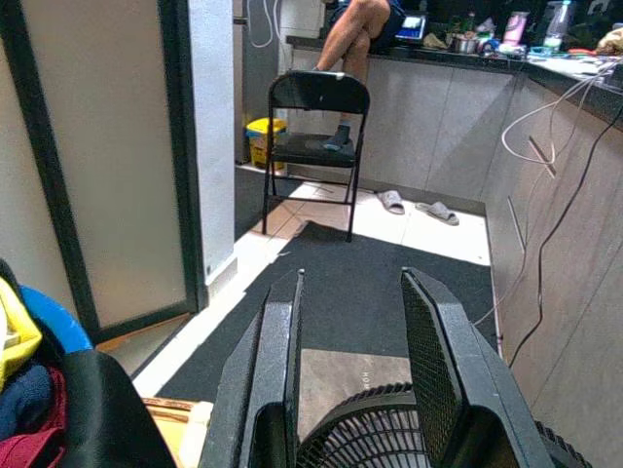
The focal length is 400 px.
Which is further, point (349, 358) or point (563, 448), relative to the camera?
point (349, 358)

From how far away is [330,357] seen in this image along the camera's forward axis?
113.7cm

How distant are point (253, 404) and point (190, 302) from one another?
122.9 centimetres

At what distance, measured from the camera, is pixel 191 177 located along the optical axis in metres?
1.044

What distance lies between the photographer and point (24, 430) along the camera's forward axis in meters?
0.222

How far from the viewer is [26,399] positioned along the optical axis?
0.225m

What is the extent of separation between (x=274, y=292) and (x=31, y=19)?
2.896 feet

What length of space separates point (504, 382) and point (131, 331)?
1211 millimetres

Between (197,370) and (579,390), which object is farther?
(197,370)

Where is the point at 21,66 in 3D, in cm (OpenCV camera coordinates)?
(-53.7, -29.9, 72.4)

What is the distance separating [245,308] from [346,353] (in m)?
0.352

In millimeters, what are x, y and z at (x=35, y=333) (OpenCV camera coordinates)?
(-166, 62, 234)

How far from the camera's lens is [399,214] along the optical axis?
191.8 cm

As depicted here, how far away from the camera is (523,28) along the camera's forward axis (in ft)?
6.163

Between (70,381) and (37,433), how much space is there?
1.11 inches

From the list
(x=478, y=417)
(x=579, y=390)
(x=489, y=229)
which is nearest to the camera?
(x=478, y=417)

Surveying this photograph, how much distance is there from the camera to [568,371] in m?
0.716

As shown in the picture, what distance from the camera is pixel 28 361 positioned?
23.4cm

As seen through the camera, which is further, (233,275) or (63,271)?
(233,275)

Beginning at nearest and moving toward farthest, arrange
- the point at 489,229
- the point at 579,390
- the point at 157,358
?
1. the point at 579,390
2. the point at 157,358
3. the point at 489,229

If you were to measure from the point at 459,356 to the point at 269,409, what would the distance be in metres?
0.037

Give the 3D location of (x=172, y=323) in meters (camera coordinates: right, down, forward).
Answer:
(-0.427, 0.283, 1.195)

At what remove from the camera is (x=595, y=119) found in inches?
33.56
